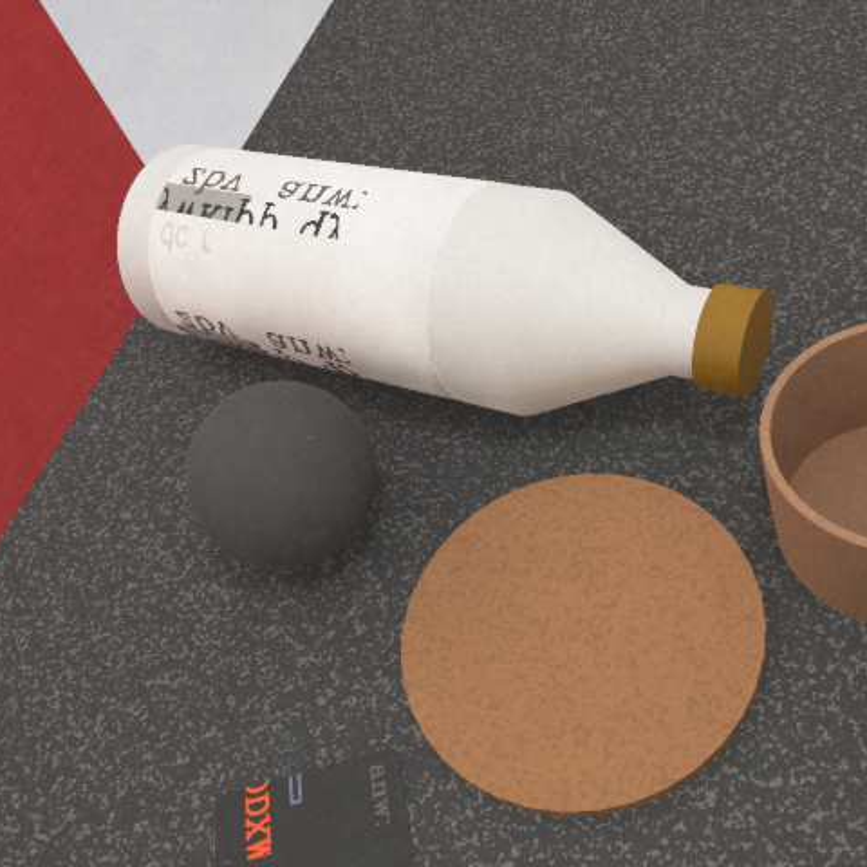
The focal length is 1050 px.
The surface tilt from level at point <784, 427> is 87 deg.
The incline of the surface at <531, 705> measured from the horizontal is 0 deg.
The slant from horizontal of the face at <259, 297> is 62 deg.
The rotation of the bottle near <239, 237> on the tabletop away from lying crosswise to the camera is 28 deg.
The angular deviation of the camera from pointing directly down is 41 deg.
